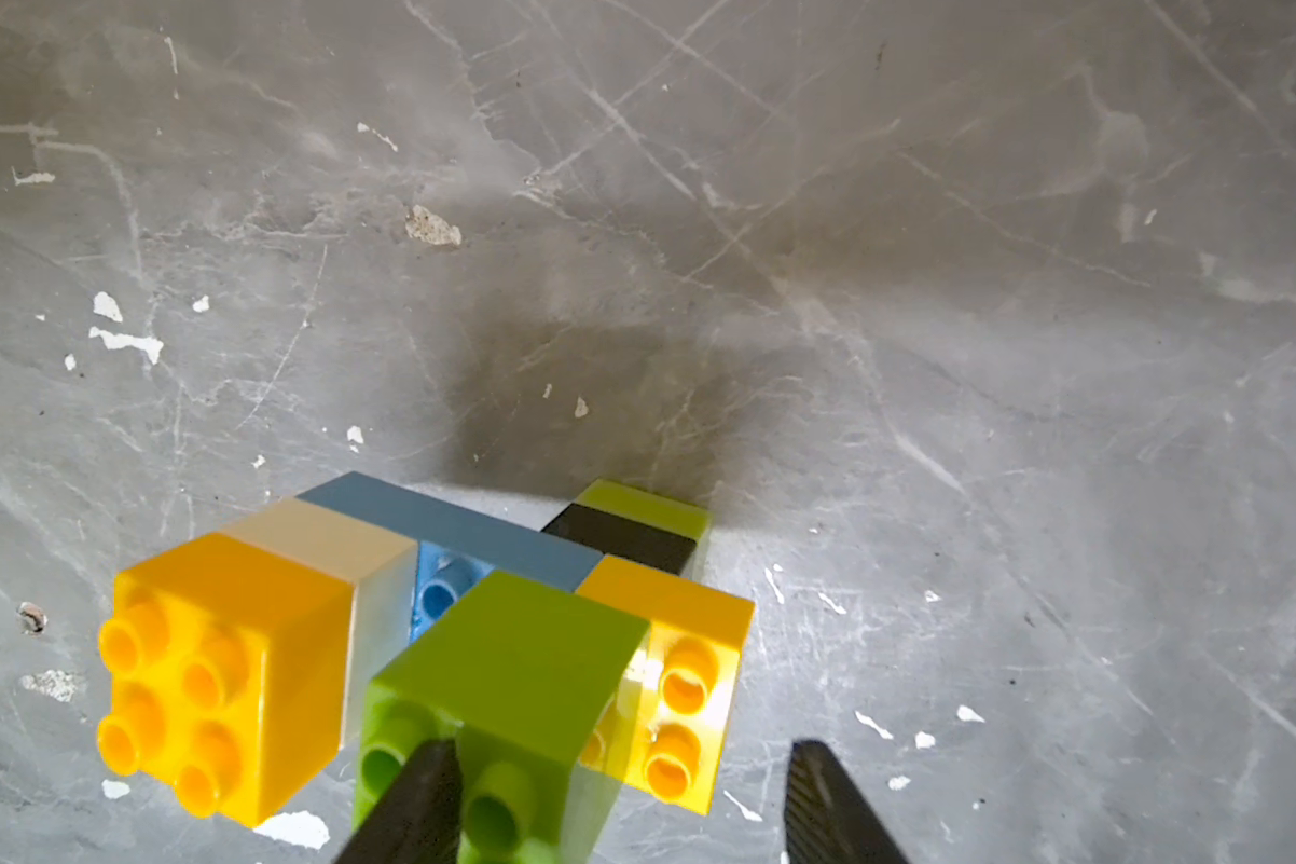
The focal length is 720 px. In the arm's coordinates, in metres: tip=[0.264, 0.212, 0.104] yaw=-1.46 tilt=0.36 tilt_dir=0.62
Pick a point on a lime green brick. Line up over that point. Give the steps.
Lime green brick: pixel (617, 499)
Going straight down, the gripper lands at: (637, 695)
Gap right in the picture ≈ -0.015 m
Gap up in the picture ≈ 0.007 m
Picture right, in the arm's axes = (cos(yaw), sin(yaw)) = (cos(-1.46), sin(-1.46)) = (0.111, -0.994)
Picture up, in the arm's axes = (-sin(yaw), cos(yaw)) = (0.994, 0.111)
Move = gap right × picture right + gap up × picture up = -0.015 × (0.111, -0.994) + 0.007 × (0.994, 0.111) = (0.005, 0.016) m
Target = tip + move = (0.264, 0.212) + (0.005, 0.016) = (0.269, 0.228) m
Distance to move = √(0.005² + 0.016²) = 0.017 m
Already lined up (within 0.02 m)? 0.017 < 0.02, so yes
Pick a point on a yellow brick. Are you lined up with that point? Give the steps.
Yellow brick: pixel (688, 666)
Going straight down, the gripper lands at: (637, 695)
Gap right in the picture ≈ 0.007 m
Gap up in the picture ≈ 0.003 m
Picture right, in the arm's axes = (cos(yaw), sin(yaw)) = (cos(-1.46), sin(-1.46)) = (0.111, -0.994)
Picture up, in the arm's axes = (-sin(yaw), cos(yaw)) = (0.994, 0.111)
Move = gap right × picture right + gap up × picture up = 0.007 × (0.111, -0.994) + 0.003 × (0.994, 0.111) = (0.004, -0.007) m
Target = tip + move = (0.264, 0.212) + (0.004, -0.007) = (0.268, 0.205) m
Distance to move = √(0.004² + (-0.007)²) = 0.008 m
Lined up (within 0.02 m)? 0.008 < 0.02, so yes
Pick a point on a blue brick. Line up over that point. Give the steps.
Blue brick: pixel (472, 544)
Going straight down, the gripper lands at: (637, 695)
Gap right in the picture ≈ -0.034 m
Gap up in the picture ≈ 0.014 m
Picture right, in the arm's axes = (cos(yaw), sin(yaw)) = (cos(-1.46), sin(-1.46)) = (0.111, -0.994)
Picture up, in the arm's axes = (-sin(yaw), cos(yaw)) = (0.994, 0.111)
Move = gap right × picture right + gap up × picture up = -0.034 × (0.111, -0.994) + 0.014 × (0.994, 0.111) = (0.010, 0.035) m
Target = tip + move = (0.264, 0.212) + (0.010, 0.035) = (0.274, 0.247) m
Distance to move = √(0.010² + 0.035²) = 0.036 m
Already lined up (within 0.02 m)? 0.036 ≥ 0.02, so no
